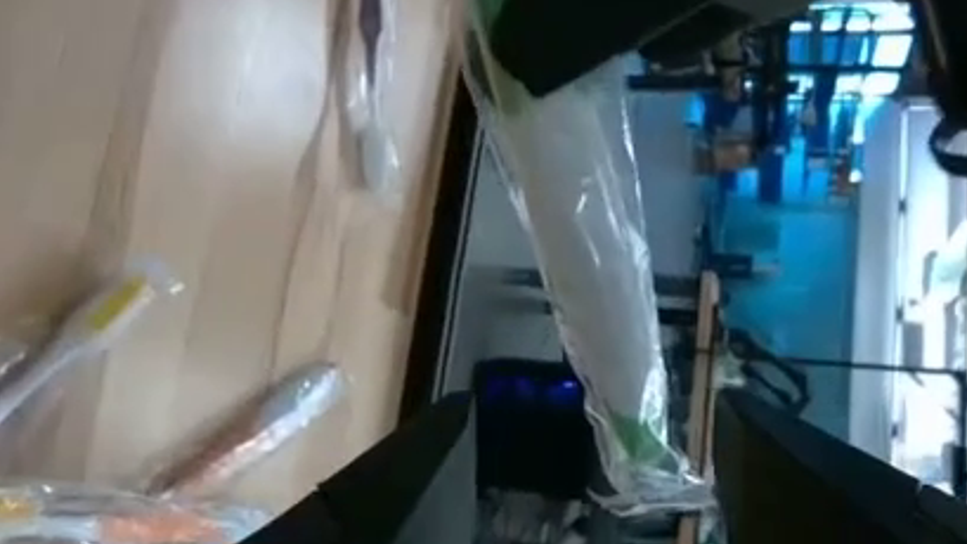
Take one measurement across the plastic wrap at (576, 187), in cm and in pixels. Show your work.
True size ≈ 1.9 cm
Endpoints: (517, 206), (634, 169)
Apparent size = sqrt((634 - 517)^2 + (206 - 169)^2) = 123 px
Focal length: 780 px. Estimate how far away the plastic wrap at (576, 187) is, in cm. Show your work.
Distance from the camera = focal length * true size / apparent size = 780 * 1.9 / 123 = 12.0 cm
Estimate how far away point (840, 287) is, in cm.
417.9
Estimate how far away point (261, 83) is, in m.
0.312
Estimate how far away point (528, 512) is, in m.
3.129
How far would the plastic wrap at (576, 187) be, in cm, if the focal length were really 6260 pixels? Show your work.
Distance from the camera = focal length * true size / apparent size = 6260 * 1.9 / 123 = 96.7 cm
